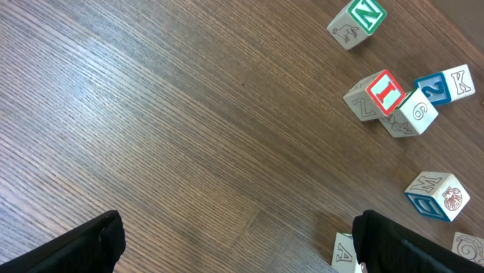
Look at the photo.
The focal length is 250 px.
lateral delta fingertips to the brown drawing at (452, 194)
[mm]
Right by 182 mm.

what's the forward distance to the white cube at (407, 122) from the fingertips along the gripper's axis
[mm]
Around 123 mm.

What is the remaining forward travel for the fingers to reach the brown drawing at (452, 194)? [mm]
Around 95 mm.

Is the tool tip left of the white cube at (407, 122)?
Yes.

